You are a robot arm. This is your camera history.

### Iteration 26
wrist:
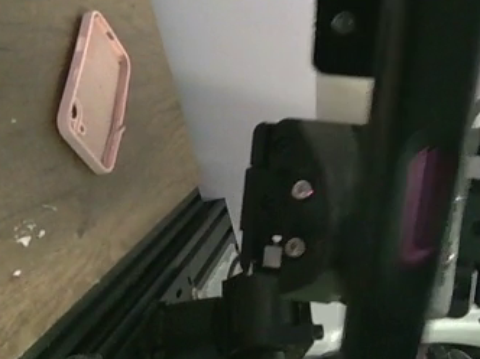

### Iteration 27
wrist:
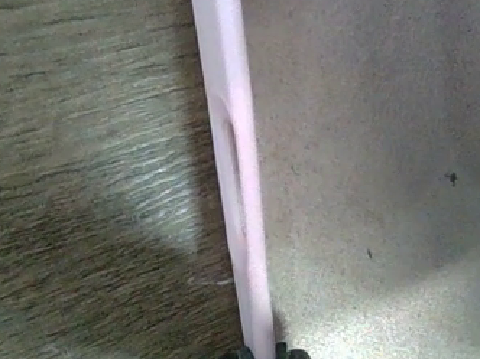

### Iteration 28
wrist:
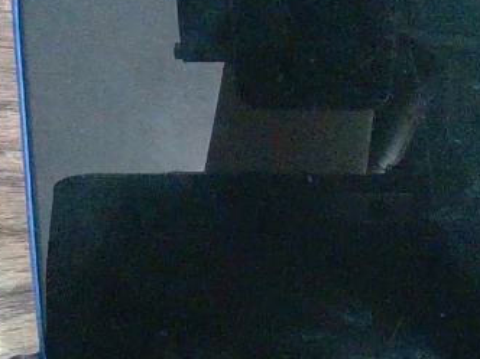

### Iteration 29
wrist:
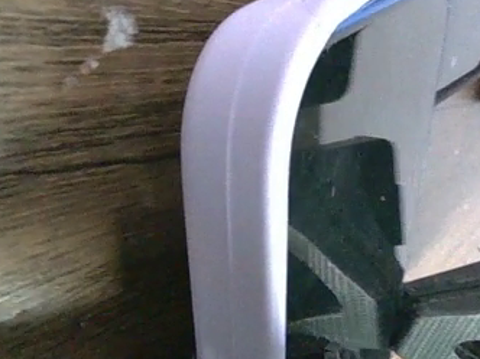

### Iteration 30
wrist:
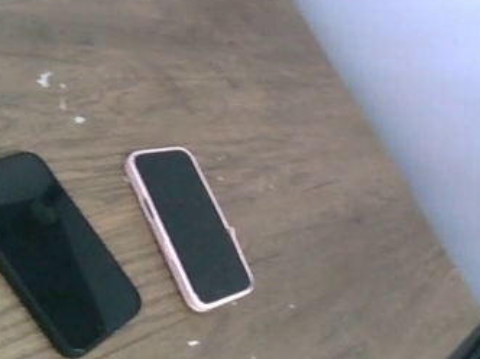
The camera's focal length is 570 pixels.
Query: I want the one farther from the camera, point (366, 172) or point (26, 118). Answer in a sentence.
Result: I'd go with point (366, 172).
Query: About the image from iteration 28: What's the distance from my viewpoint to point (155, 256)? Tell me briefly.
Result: Estimated at 3.3 in.
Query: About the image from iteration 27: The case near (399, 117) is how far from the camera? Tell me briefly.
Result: Close to 3.9 in.
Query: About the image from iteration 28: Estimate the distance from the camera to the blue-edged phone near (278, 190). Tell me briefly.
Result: Approximately 3.1 in.
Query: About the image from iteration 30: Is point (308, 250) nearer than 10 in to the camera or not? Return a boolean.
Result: False
